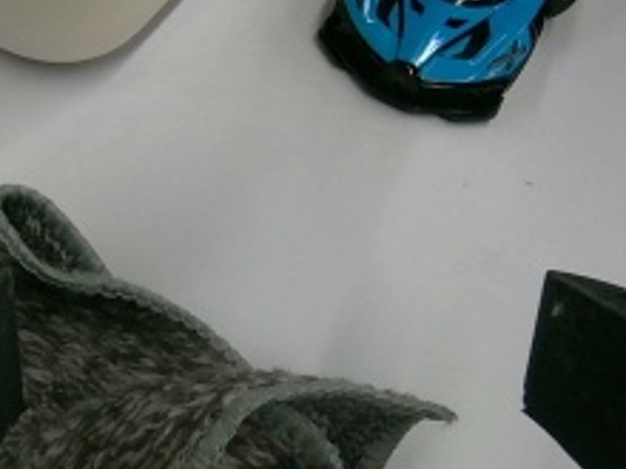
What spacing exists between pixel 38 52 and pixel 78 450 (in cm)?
12.8

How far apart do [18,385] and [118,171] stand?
0.10 metres

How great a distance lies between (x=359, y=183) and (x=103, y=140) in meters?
0.08

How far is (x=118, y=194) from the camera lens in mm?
176

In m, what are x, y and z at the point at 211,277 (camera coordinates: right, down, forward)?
(-0.028, 0.012, 0.170)

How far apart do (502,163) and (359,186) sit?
0.05 meters

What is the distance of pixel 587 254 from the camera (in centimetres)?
20.5

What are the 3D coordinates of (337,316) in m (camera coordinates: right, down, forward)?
(0.006, 0.023, 0.173)

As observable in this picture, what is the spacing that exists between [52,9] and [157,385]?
0.369ft

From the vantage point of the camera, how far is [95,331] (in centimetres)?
13.5

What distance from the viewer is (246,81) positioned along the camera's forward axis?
210mm

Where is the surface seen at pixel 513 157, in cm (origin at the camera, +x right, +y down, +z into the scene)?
(6.5, -2.5, 21.9)

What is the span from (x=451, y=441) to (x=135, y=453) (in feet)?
0.30

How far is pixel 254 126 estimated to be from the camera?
20.1 cm

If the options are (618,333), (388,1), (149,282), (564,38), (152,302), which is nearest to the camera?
(618,333)

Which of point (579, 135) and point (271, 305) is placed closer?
point (271, 305)

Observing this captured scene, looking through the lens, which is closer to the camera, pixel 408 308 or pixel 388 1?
pixel 408 308

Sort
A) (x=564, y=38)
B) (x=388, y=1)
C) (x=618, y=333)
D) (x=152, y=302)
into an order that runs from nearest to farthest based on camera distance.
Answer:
1. (x=618, y=333)
2. (x=152, y=302)
3. (x=388, y=1)
4. (x=564, y=38)

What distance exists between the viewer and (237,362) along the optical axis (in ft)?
0.44

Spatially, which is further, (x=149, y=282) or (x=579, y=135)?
(x=579, y=135)

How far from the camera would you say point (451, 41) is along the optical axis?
0.695 feet

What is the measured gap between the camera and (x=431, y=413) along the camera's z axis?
0.13 m

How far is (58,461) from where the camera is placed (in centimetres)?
10.3
